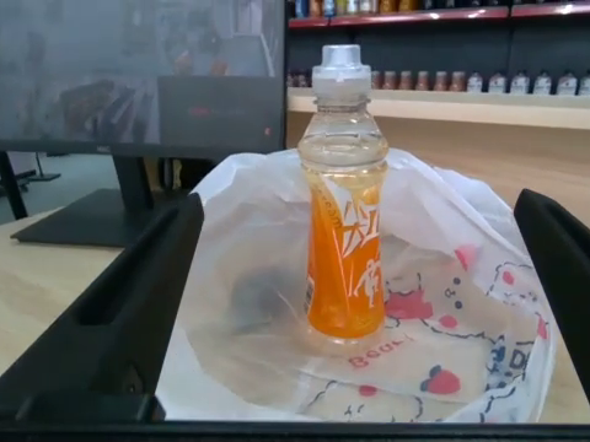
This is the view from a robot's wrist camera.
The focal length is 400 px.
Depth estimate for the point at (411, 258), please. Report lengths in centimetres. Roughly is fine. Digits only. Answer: 38
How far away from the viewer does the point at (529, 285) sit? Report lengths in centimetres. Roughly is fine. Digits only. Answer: 29
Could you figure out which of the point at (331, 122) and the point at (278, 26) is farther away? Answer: point at (278, 26)
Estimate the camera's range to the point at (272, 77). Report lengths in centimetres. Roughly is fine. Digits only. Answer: 48
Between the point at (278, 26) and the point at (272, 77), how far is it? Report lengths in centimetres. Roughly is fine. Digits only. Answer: 6
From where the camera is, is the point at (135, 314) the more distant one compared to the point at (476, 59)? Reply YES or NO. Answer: NO
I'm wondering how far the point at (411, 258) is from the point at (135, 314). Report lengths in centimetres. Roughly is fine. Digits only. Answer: 34
